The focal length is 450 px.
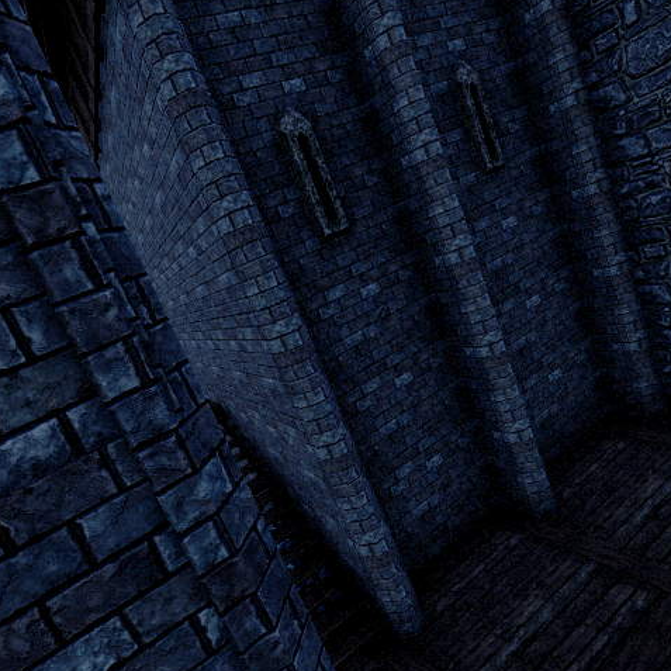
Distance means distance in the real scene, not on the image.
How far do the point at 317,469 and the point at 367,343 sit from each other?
200 cm

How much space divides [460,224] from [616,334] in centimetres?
450

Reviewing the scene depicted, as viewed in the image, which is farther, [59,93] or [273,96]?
[273,96]

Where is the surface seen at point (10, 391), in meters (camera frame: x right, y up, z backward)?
(-1.06, -0.18, -1.38)

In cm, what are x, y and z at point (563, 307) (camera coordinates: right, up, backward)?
(429, 52, -894)

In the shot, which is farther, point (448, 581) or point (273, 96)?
point (448, 581)

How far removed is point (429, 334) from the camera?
7372 millimetres

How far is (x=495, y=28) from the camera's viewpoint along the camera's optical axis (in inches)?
319

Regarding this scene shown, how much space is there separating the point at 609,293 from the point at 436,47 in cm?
528

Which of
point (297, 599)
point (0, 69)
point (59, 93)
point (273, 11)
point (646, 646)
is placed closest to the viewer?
point (0, 69)

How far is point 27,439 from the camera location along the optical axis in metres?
1.40

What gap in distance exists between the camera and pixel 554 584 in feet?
20.5

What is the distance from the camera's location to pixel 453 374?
25.0 feet

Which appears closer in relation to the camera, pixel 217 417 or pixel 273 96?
pixel 273 96

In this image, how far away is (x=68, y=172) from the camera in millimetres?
1505

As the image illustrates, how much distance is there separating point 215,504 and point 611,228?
885cm

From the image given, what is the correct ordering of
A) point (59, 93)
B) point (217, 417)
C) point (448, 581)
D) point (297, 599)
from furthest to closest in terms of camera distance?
point (217, 417) > point (448, 581) > point (297, 599) > point (59, 93)

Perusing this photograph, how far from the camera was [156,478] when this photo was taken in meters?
1.57

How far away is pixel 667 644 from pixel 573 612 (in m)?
0.96

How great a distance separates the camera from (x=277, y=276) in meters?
5.22

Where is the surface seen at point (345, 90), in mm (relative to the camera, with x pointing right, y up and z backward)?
(113, 3516, -6652)

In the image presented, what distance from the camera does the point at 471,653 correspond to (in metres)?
5.67

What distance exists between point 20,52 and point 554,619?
7.32 meters
